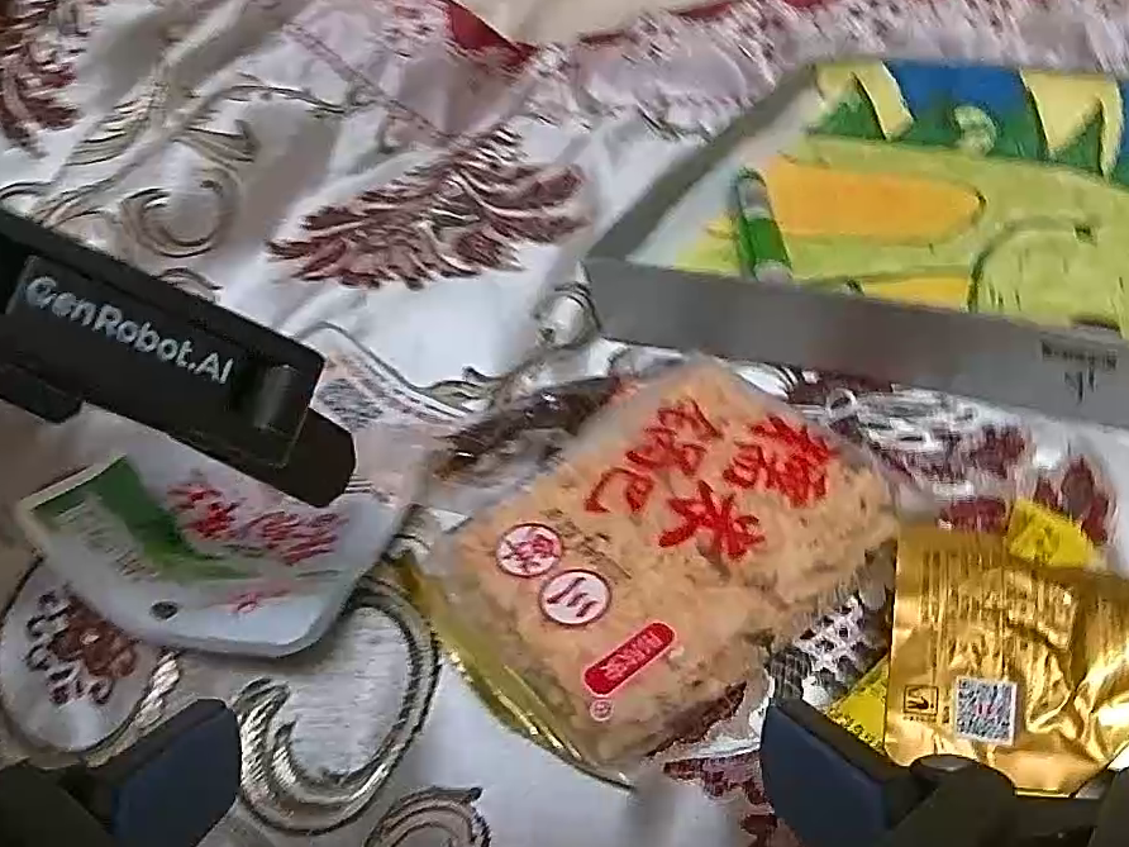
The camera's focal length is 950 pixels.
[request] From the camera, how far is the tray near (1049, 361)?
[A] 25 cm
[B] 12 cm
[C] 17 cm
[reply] [A] 25 cm
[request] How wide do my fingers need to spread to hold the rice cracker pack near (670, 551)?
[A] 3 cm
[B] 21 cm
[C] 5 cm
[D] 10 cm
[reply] [D] 10 cm
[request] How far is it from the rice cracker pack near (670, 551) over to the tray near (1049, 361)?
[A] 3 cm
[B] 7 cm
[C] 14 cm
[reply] [C] 14 cm
